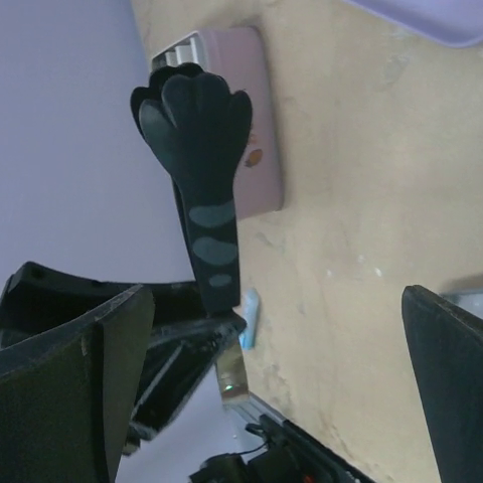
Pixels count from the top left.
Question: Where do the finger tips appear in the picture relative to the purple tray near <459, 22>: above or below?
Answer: The finger tips appear below the purple tray near <459, 22> in the picture.

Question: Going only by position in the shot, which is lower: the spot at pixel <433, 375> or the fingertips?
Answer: In the shot, the spot at pixel <433, 375> appears lower than the fingertips.

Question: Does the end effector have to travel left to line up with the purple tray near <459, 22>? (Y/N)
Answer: N

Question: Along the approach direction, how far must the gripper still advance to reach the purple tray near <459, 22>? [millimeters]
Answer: Looks like 154 mm.

